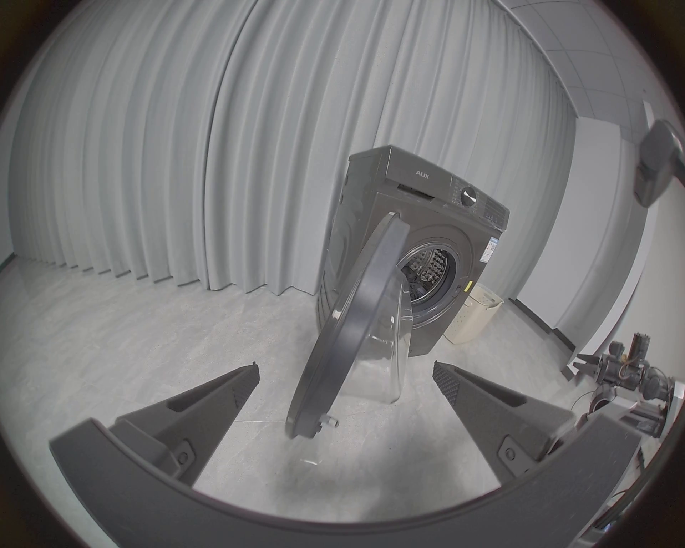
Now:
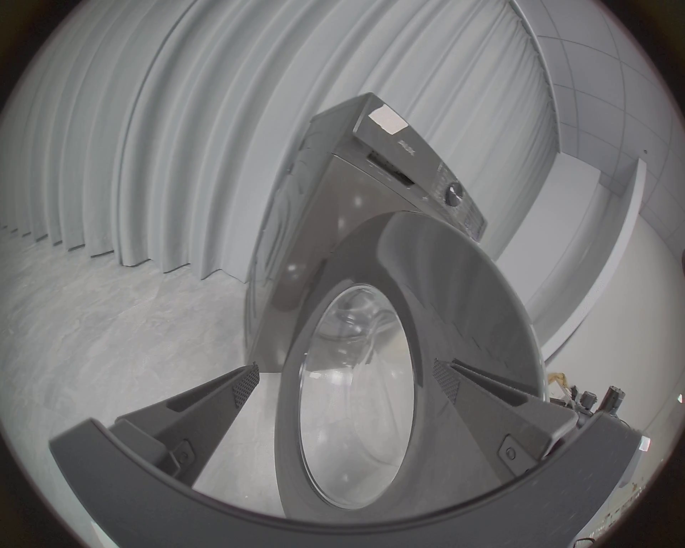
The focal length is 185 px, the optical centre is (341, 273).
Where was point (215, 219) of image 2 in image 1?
[286, 246]
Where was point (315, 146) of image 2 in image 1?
[360, 183]
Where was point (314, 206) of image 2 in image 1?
[369, 227]
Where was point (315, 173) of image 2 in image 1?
[366, 205]
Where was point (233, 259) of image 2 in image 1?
[302, 277]
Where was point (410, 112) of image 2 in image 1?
[425, 125]
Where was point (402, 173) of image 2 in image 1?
[424, 193]
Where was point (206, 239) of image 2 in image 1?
[280, 262]
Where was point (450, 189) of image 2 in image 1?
[463, 194]
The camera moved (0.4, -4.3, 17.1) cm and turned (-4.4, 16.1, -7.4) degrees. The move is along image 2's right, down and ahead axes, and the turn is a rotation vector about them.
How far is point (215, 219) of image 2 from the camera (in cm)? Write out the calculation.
In image 1: (286, 246)
Lens distortion: too large to triangulate
Depth: about 68.6 cm
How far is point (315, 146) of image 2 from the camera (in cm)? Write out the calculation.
In image 1: (360, 183)
Lens distortion: too large to triangulate
Depth: about 36.5 cm
